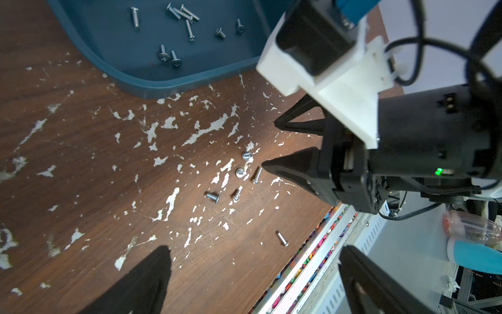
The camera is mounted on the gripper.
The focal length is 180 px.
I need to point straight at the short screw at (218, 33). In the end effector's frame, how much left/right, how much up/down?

left: 4.4 centimetres, up: 11.7 centimetres

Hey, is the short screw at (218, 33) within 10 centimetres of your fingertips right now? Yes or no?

no

